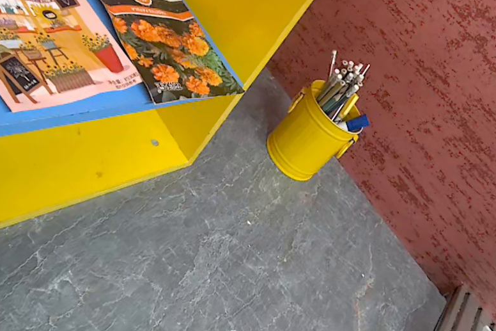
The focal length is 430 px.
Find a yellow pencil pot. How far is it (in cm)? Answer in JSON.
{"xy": [307, 140], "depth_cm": 61.2}
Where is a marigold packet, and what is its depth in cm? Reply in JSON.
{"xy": [170, 49], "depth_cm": 41.7}
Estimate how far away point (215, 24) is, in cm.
47.0
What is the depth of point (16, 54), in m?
0.31
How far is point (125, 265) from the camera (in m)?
0.43
